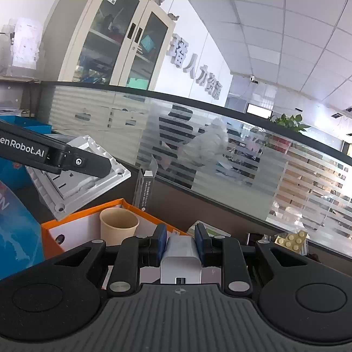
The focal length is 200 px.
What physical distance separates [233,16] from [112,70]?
2.065 meters

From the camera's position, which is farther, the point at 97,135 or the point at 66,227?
the point at 97,135

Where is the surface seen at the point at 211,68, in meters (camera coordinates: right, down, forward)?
(0.628, -1.942, 3.230)

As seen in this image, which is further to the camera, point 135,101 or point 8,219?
point 135,101

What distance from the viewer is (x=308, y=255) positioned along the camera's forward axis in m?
0.367

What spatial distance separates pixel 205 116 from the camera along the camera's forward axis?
46.1 cm

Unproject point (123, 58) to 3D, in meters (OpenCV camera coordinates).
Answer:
(-0.314, -0.709, 1.045)

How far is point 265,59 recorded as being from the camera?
2.952 meters

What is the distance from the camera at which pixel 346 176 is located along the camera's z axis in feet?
1.081

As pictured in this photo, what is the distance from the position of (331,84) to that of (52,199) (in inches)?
161.93

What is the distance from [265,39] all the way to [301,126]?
2066 millimetres

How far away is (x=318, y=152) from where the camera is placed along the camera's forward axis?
35.6 centimetres

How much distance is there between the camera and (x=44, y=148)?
102mm

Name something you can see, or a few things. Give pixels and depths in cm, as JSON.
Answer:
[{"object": "white charger", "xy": [181, 257], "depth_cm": 9.4}, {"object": "orange box", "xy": [59, 230], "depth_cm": 28.6}]

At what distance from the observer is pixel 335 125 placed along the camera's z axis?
3740 millimetres

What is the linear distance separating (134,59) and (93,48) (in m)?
0.354

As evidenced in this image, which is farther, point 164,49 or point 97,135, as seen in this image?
point 164,49

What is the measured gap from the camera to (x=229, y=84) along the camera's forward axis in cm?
448.7
